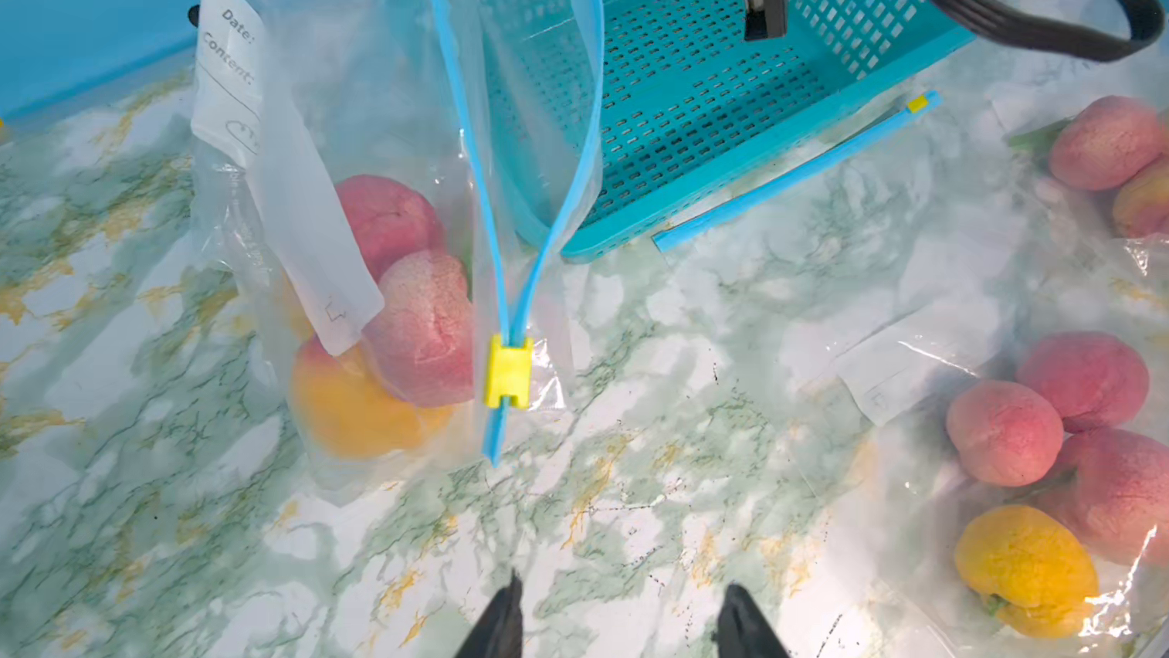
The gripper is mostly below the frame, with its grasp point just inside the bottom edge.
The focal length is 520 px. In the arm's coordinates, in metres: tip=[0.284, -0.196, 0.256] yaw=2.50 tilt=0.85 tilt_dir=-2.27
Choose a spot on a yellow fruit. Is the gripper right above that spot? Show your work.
Yellow fruit: at (1022, 561)
Spot straight below the gripper: (584, 563)
Offset right in the picture ~ 0.239 m
Offset up in the picture ~ 0.001 m
Picture right, in the arm's axes = (cos(yaw), sin(yaw)) = (cos(2.50), sin(2.50)) = (-0.801, 0.598)
Picture up, in the arm's axes = (-sin(yaw), cos(yaw)) = (-0.598, -0.801)
Move = offset right * picture right + offset up * picture up = 0.239 * (-0.801, 0.598) + 0.001 * (-0.598, -0.801) = (-0.192, 0.142) m
Goal = tip + move = (0.284, -0.196) + (-0.192, 0.142) = (0.092, -0.054) m
Length of the move = sqrt((-0.192)**2 + 0.142**2) = 0.239 m
Lined up (within 0.02 m)? 0.239 >= 0.02, so no
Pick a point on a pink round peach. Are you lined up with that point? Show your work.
Pink round peach: at (1136, 503)
Spot straight below the gripper: (584, 563)
Offset right in the picture ~ 0.300 m
Offset up in the picture ~ 0.028 m
Picture right, in the arm's axes = (cos(yaw), sin(yaw)) = (cos(2.50), sin(2.50)) = (-0.801, 0.598)
Picture up, in the arm's axes = (-sin(yaw), cos(yaw)) = (-0.598, -0.801)
Move = offset right * picture right + offset up * picture up = 0.300 * (-0.801, 0.598) + 0.028 * (-0.598, -0.801) = (-0.257, 0.157) m
Goal = tip + move = (0.284, -0.196) + (-0.257, 0.157) = (0.027, -0.039) m
Length of the move = sqrt((-0.257)**2 + 0.157**2) = 0.301 m
Lined up (within 0.02 m)? 0.301 >= 0.02, so no
